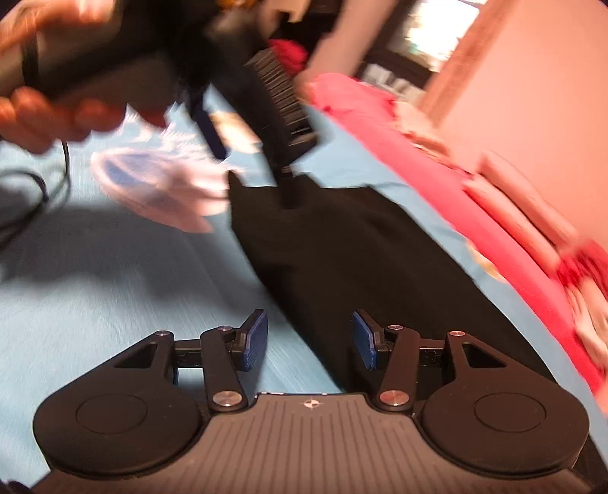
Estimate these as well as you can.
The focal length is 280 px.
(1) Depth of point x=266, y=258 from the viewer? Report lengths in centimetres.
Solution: 23.2 cm
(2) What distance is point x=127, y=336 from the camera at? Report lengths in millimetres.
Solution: 137 mm
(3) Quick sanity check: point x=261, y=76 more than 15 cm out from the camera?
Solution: no
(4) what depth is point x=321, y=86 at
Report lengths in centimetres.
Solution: 119.8 cm
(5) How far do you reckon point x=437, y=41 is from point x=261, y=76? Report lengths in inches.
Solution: 91.8 in
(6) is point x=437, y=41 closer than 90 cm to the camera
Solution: no
